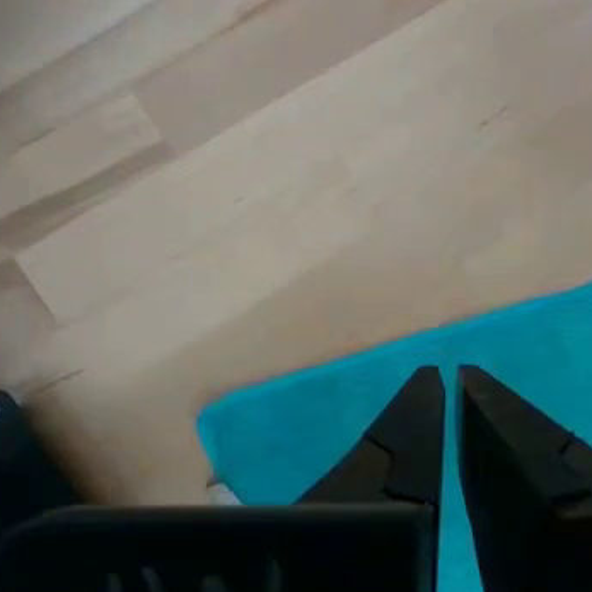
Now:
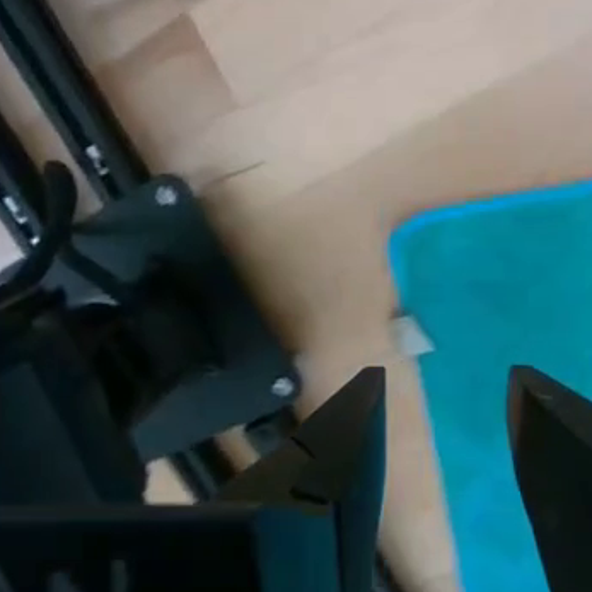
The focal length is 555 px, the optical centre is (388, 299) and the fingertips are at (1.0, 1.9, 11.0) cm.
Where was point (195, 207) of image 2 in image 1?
[19, 416]
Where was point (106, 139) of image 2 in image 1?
out of view
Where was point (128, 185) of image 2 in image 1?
out of view
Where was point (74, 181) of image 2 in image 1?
out of view
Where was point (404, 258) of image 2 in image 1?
[212, 434]
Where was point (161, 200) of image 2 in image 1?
out of view
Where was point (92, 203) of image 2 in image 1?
out of view
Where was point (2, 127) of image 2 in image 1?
out of view
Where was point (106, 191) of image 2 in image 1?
out of view
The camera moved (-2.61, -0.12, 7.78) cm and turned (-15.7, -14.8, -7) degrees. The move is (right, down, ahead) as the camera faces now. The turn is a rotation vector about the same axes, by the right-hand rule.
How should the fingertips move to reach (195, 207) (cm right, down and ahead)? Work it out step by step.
Same point in image 1: (19, 416)
Lens distortion: small, but the shift is too small to rely on once the turn is undone
Depth ≈ 25.5 cm
Right of the camera = (x - centre x) · depth / focal length = (195 - 388) · 25.5 / 555 = -8.9 cm
Down from the camera = (y - centre y) · depth / focal length = (207 - 299) · 25.5 / 555 = -4.2 cm
Offset = (right, down, depth) - fingertips = (-8.9, -4.2, 25.5) - (1.0, 1.9, 11.0) = (-9.9, -6.1, 14.5) cm
Between the fingers? no
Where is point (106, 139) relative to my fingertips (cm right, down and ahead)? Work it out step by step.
Same point in image 1: out of view, so can't triangulate
Depth ≈ 25.4 cm
Right of the camera ≈ -13.1 cm
Down from the camera ≈ -7.4 cm
Offset = (right, down, depth) - fingertips = (-13.1, -7.4, 25.4) - (1.0, 1.9, 11.0) = (-14.1, -9.3, 14.4) cm
Between the fingers? no
